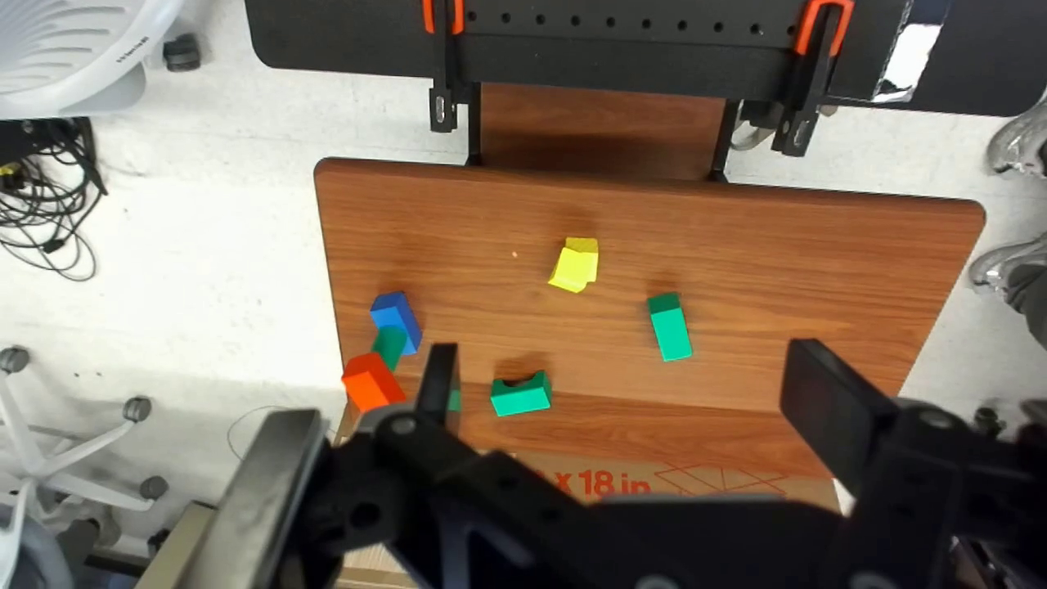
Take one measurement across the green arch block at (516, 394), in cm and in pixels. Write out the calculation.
Actual size ~ 6.8 cm
Opposite edges: (490, 400), (552, 388)
Size in pixels = sqrt((552 - 490)**2 + (400 - 388)**2) = 63 px
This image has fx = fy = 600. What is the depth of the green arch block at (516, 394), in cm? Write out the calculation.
Distance from the camera = focal length * actual size / size in pixels = 600 * 6.8 / 63 = 64.8 cm
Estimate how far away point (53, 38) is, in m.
0.691
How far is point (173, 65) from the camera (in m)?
1.191
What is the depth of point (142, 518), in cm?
210.2
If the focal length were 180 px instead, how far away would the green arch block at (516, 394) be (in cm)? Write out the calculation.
Distance from the camera = focal length * actual size / size in pixels = 180 * 6.8 / 63 = 19.4 cm
